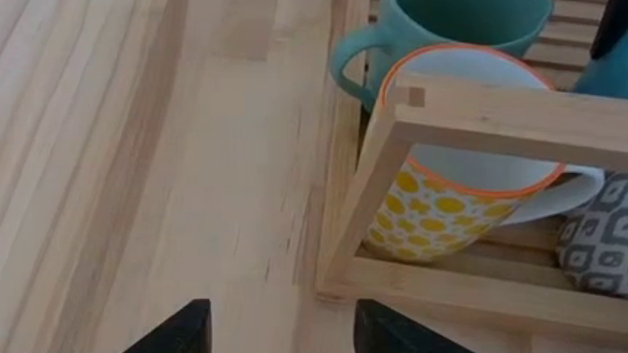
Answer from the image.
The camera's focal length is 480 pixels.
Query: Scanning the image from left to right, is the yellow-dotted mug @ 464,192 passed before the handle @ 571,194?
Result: Yes.
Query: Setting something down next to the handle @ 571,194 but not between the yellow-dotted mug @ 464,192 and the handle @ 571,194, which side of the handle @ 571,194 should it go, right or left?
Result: Right.
